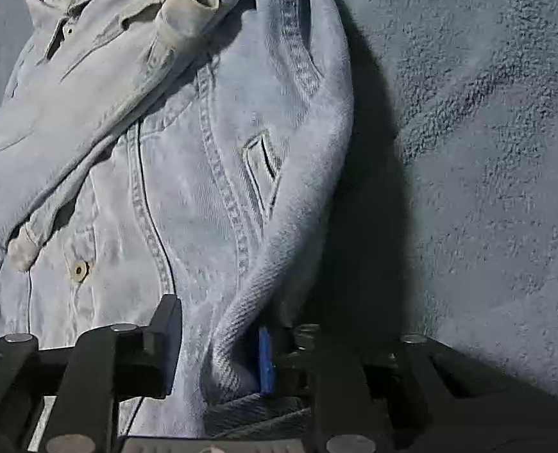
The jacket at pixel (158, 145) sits 0.34 m from the camera.
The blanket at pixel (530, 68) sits 0.18 m from the camera.
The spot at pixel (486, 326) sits 0.17 m from the camera.
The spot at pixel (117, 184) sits 0.36 m from the camera.
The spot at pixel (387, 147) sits 0.22 m from the camera.
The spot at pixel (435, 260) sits 0.19 m from the camera.
